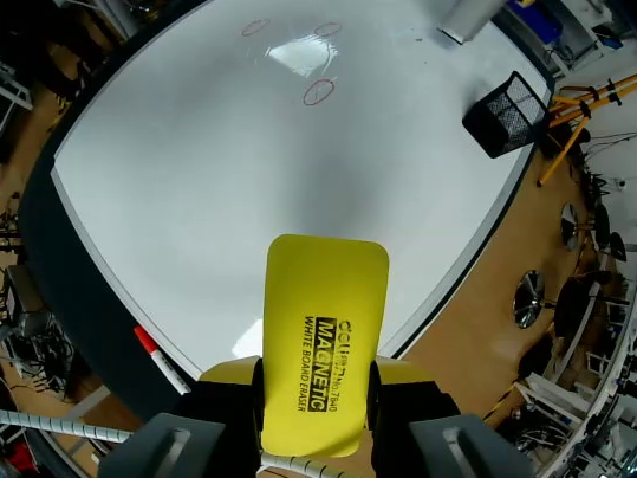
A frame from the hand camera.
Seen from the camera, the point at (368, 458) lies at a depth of 1.022 m.
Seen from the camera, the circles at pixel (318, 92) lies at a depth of 0.261 m.
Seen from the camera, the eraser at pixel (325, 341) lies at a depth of 0.091 m.
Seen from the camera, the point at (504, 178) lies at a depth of 0.281 m.
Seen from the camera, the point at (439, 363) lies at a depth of 1.081 m.
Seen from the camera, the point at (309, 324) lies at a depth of 0.091 m.
